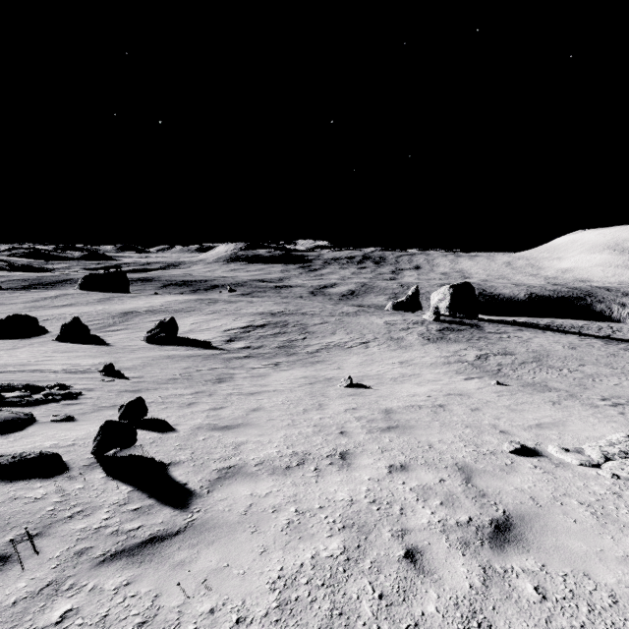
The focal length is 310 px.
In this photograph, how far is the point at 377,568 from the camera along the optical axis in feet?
10.4

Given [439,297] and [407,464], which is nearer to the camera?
[407,464]

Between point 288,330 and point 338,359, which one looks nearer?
point 338,359

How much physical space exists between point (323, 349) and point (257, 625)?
74.7 feet

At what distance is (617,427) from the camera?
8.30 meters

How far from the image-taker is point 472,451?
21.6ft

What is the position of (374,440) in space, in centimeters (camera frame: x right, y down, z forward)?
(137, 286, 712)

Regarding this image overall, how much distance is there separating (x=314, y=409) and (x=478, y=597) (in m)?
7.09

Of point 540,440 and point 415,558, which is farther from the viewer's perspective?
point 540,440

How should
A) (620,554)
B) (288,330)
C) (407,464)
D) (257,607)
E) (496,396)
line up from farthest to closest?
(288,330) > (496,396) > (407,464) > (620,554) > (257,607)

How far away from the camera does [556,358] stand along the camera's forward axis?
21734 millimetres

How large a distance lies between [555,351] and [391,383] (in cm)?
1776

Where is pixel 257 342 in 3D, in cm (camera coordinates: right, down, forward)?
(-501, 244, 2741)

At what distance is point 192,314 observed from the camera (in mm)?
43156

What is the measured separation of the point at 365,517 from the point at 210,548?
190cm

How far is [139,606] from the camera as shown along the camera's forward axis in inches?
105

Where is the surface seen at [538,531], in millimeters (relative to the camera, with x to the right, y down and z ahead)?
(2749, 2665, 3867)

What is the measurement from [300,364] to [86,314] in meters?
41.5

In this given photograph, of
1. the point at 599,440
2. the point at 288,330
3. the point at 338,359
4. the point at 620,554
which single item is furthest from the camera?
the point at 288,330

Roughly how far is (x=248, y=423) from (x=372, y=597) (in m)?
5.76

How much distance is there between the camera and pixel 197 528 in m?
3.75

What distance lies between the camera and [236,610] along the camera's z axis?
2.64m

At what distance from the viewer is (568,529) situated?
3.92 m
